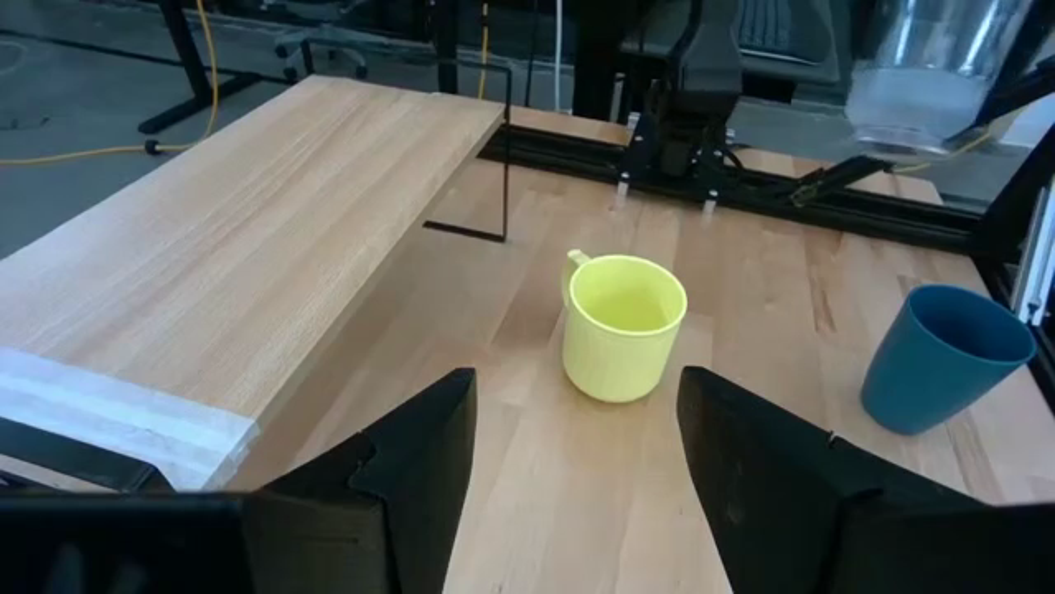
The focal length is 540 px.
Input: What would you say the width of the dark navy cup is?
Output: 0.077 m
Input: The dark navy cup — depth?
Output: 0.364 m
